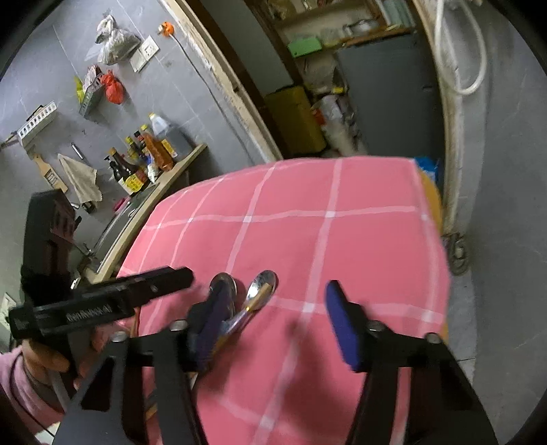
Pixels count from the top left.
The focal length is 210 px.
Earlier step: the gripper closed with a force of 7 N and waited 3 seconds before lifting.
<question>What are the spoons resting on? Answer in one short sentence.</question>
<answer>They are resting on a table covered with a pink cloth.</answer>
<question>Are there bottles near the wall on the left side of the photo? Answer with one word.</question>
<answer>Yes</answer>
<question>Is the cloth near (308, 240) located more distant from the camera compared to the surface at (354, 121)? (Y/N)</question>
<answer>N</answer>
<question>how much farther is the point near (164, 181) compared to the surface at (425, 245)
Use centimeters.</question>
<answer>by 54.1 cm</answer>
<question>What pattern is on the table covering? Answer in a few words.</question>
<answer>Pale crossing lines forming large squares</answer>
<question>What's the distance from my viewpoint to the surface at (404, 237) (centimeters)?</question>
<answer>15.7 cm.</answer>
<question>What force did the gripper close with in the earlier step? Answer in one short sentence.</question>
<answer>The gripper closed with a force of 7 N.</answer>
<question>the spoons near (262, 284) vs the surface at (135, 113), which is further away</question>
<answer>Probably the surface at (135, 113).</answer>
